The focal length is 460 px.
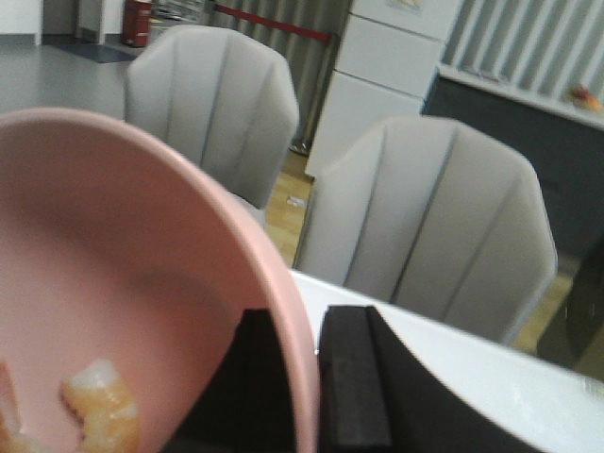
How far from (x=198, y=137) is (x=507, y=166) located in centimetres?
91.0

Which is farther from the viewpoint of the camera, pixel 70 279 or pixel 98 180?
pixel 70 279

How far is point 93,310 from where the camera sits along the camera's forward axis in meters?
0.152

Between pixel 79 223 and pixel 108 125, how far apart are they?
1.88 inches

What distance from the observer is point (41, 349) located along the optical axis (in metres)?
0.147

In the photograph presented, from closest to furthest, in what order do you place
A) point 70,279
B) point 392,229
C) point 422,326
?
point 70,279, point 422,326, point 392,229

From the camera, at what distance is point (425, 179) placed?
101.0cm

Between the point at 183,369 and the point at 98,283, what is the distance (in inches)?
1.53

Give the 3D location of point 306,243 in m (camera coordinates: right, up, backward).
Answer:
(0.014, -0.057, -0.961)

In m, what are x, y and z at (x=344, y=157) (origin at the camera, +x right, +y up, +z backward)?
(0.094, 0.121, -0.965)

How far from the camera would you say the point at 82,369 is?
0.494ft

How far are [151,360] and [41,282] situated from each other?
0.137ft

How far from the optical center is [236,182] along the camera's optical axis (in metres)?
1.492

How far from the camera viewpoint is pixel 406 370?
0.084 m

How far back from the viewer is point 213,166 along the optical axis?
1.501m

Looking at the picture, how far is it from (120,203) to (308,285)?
0.428 metres

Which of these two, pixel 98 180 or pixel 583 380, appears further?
pixel 583 380

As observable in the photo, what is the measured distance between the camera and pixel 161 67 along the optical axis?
1350mm

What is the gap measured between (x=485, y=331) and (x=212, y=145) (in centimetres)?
96.3

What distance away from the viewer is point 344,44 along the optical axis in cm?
289.7

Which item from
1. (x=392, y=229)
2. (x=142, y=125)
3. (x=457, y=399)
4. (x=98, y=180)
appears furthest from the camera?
(x=142, y=125)

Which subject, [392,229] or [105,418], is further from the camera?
[392,229]

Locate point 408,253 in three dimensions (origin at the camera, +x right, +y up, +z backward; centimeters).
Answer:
(24.3, -8.5, -104.0)
